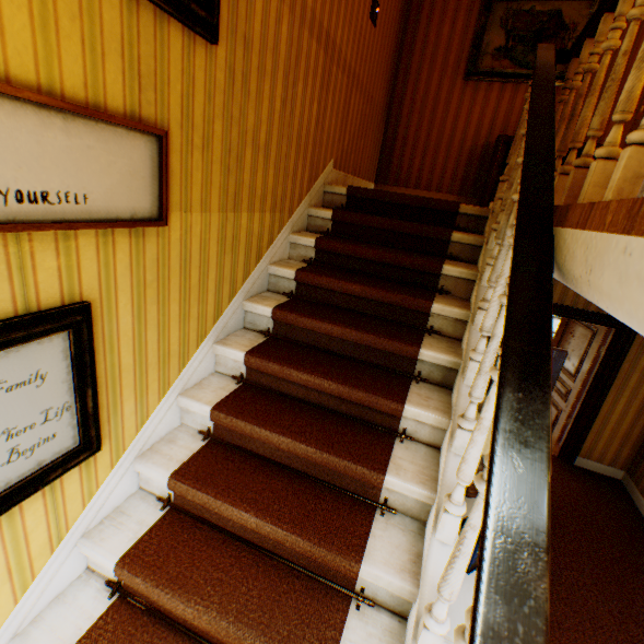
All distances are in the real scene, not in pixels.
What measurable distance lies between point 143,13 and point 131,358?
148 centimetres

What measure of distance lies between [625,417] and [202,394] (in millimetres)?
6023

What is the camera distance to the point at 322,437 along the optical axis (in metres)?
1.99

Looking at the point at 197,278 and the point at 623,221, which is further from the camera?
the point at 197,278

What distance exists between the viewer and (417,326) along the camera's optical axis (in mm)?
2575

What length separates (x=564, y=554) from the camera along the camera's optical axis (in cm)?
397

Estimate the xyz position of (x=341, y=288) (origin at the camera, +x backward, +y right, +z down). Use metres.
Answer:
(-2.67, 0.15, -0.26)

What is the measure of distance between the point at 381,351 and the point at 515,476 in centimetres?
154

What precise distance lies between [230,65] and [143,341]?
5.10ft

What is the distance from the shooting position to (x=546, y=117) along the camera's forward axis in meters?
1.98

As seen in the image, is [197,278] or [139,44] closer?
[139,44]

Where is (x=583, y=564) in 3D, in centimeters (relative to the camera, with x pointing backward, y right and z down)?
(-389, 291, 270)

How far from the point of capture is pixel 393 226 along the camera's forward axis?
3061 millimetres

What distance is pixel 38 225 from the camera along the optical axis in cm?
118

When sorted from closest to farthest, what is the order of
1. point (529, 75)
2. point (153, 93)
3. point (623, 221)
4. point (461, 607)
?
point (623, 221) < point (153, 93) < point (461, 607) < point (529, 75)

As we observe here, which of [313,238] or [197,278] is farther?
[313,238]

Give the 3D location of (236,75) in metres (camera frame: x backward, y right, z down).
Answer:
(-1.96, -0.48, -1.38)

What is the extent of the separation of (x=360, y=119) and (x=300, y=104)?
5.48 ft

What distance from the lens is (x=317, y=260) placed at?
3.08m

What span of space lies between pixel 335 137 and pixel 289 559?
353cm

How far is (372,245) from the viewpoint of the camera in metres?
3.06

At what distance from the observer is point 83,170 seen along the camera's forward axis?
129cm

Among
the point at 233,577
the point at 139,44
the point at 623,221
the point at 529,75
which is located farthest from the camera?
the point at 529,75
